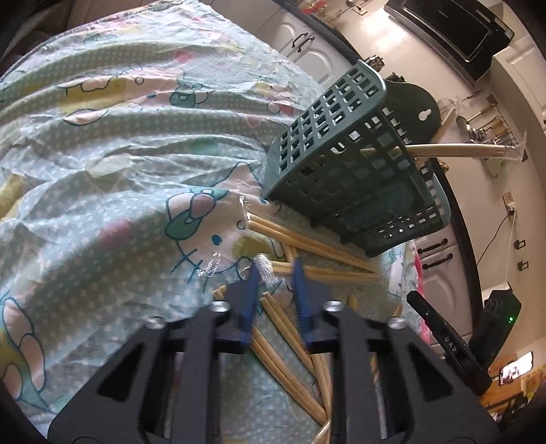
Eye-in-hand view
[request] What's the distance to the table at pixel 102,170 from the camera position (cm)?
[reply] 8.5 centimeters
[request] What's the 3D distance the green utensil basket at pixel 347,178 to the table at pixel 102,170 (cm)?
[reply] 15.9 centimeters
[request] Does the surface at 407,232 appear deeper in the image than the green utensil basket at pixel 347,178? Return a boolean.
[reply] true
